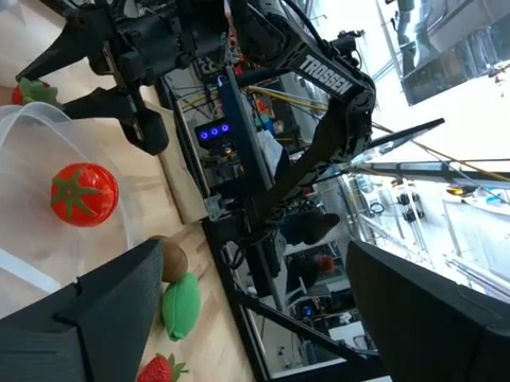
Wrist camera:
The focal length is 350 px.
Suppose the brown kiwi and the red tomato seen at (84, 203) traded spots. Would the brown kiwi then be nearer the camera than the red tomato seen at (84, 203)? yes
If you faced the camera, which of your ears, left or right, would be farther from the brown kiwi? left
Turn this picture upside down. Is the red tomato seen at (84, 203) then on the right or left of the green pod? right
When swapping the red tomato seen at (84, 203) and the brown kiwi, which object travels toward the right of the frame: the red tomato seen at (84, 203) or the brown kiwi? the red tomato
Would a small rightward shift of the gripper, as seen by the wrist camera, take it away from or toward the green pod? away from
